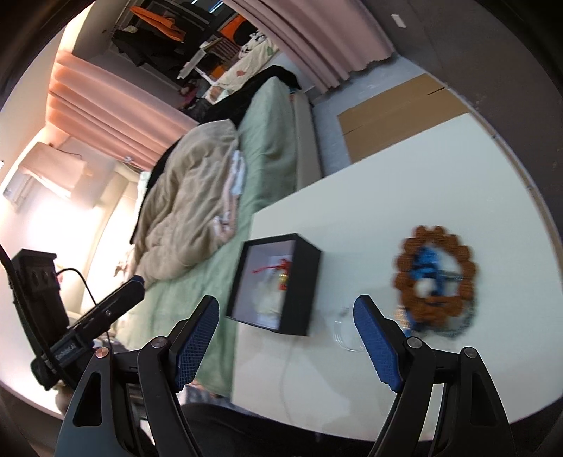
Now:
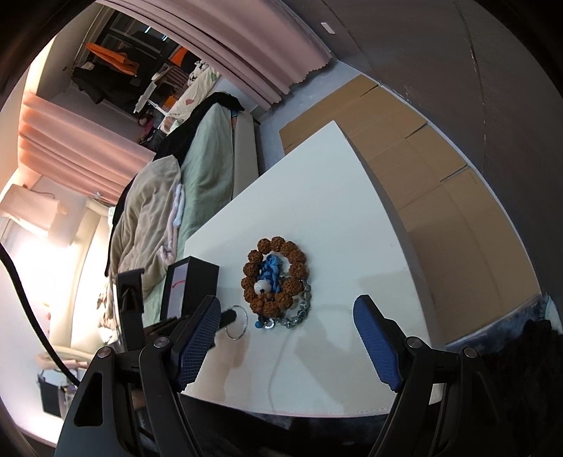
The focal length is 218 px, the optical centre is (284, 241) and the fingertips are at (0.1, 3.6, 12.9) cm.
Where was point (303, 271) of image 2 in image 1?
[472, 273]
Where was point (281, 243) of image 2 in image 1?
[444, 235]
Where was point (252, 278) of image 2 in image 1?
[407, 274]
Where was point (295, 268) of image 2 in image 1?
[465, 268]
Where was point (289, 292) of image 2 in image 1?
[461, 296]
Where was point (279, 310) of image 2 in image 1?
[442, 317]
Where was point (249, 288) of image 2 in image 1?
[405, 286]
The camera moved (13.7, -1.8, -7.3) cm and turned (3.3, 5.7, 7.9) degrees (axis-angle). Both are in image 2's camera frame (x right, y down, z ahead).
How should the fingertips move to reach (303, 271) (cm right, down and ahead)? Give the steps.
In image 1: (472, 273)
Lens distortion: too large to triangulate
Depth ≈ 22.2 cm
Right of the camera = (x − centre x) × depth / focal length = (303 − 284) × 22.2 / 218 = 1.9 cm
Down from the camera = (y − centre y) × depth / focal length = (271 − 241) × 22.2 / 218 = 3.1 cm
Offset = (right, down, depth) − fingertips = (1.9, 3.1, 22.2) − (0.1, 3.6, 12.9) = (1.8, -0.5, 9.3) cm
Between the fingers? no
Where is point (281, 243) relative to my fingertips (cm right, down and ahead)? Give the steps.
In image 1: (444, 235)
Lens distortion: too large to triangulate
Depth ≈ 25.4 cm
Right of the camera = (x − centre x) × depth / focal length = (281 − 284) × 25.4 / 218 = -0.3 cm
Down from the camera = (y − centre y) × depth / focal length = (243 − 241) × 25.4 / 218 = 0.2 cm
Offset = (right, down, depth) − fingertips = (-0.3, 0.2, 25.4) − (0.1, 3.6, 12.9) = (-0.4, -3.4, 12.5) cm
Between the fingers? no
